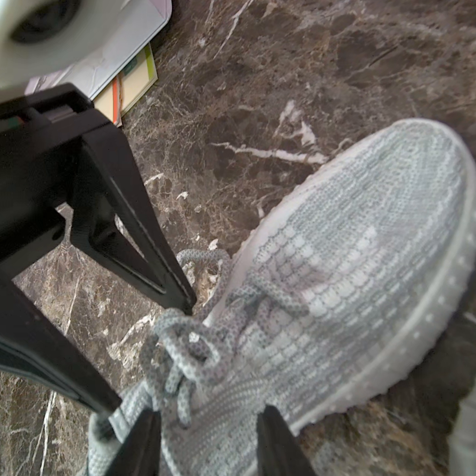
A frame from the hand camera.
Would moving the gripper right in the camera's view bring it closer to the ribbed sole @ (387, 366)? yes
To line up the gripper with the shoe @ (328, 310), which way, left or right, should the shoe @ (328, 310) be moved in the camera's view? left
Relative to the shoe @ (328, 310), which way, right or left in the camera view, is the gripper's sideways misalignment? left
